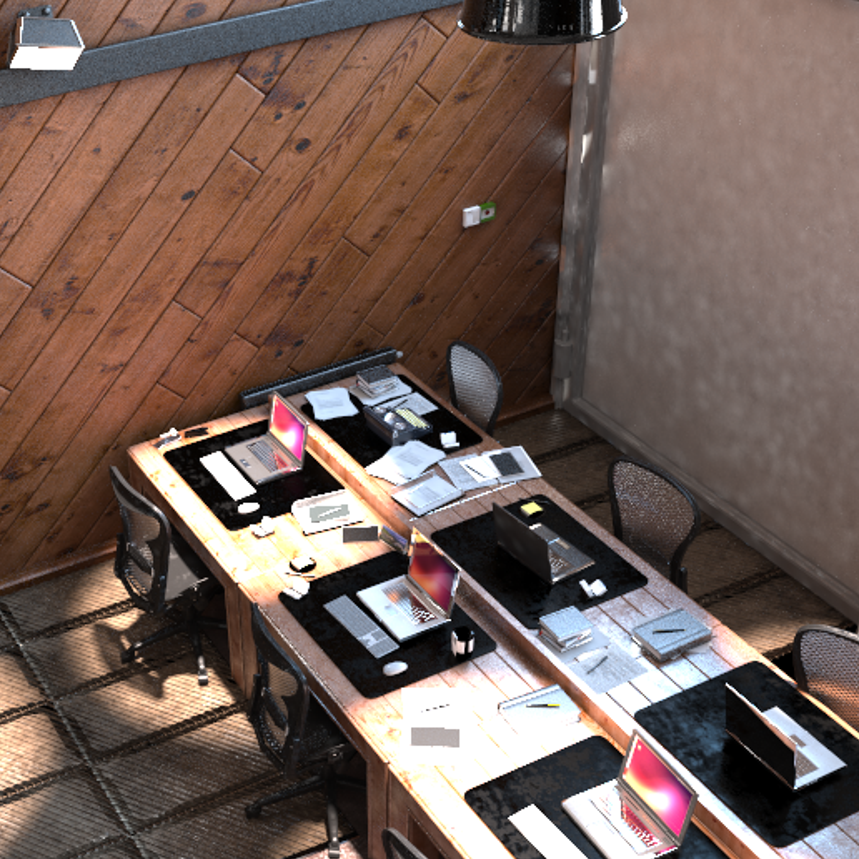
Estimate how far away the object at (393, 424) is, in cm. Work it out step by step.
Edges: (366, 426), (431, 427)
Real size ≈ 35.2 cm
Size in the image = √((431 - 366)² + (427 - 426)²) = 65 px
Focal length ≈ 1480 px
Depth = focal length × real size / size in the image = 1480 × 35.2 / 65 = 801.5 cm
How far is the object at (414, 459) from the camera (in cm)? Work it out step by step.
Edges: (374, 475), (443, 451)
Real size ≈ 38.2 cm
Size in the image = √((443 - 374)² + (475 - 451)²) = 73 px
Depth = focal length × real size / size in the image = 1480 × 38.2 / 73 = 774.5 cm
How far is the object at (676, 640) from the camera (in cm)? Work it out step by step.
Edges: (643, 653), (704, 623)
Real size ≈ 29.9 cm
Size in the image = √((704 - 643)² + (653 - 623)²) = 68 px
Depth = focal length × real size / size in the image = 1480 × 29.9 / 68 = 650.8 cm
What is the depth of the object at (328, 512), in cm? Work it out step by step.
Edges: (294, 519), (360, 503)
Real size ≈ 34.0 cm
Size in the image = √((360 - 294)² + (519 - 503)²) = 68 px
Depth = focal length × real size / size in the image = 1480 × 34.0 / 68 = 740.0 cm
